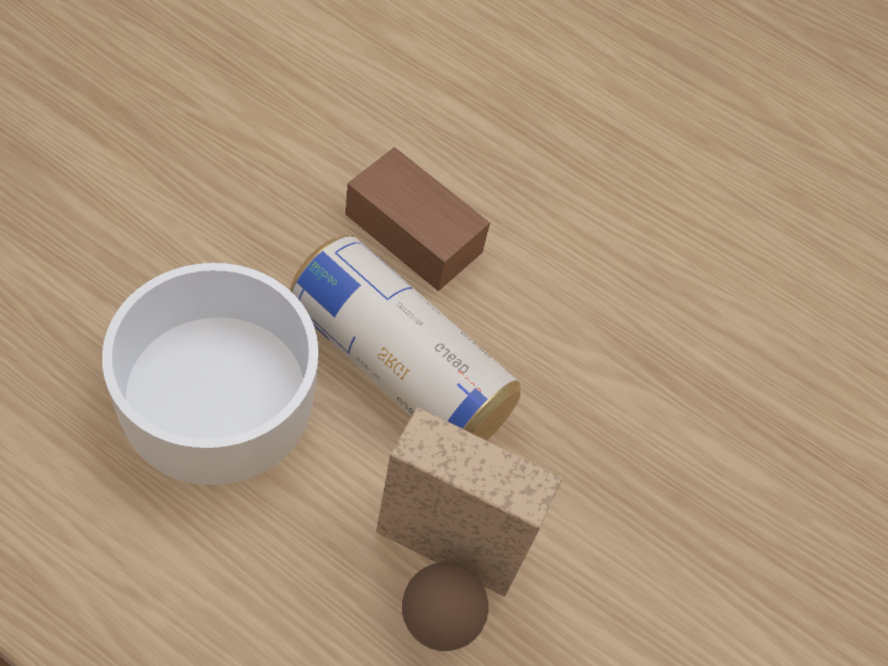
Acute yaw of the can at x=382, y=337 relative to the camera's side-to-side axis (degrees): 44
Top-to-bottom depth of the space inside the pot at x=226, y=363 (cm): 4.6
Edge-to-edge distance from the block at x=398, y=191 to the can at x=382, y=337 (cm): 2.6
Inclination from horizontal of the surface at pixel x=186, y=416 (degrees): 0
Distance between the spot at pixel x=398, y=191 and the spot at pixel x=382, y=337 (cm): 11.2
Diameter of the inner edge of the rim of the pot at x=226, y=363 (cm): 9.9
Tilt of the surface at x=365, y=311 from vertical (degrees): 63
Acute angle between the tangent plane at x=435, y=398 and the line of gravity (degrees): 42
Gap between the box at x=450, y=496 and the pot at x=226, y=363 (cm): 5.9
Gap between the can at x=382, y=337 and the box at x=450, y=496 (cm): 2.2
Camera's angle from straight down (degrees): 31
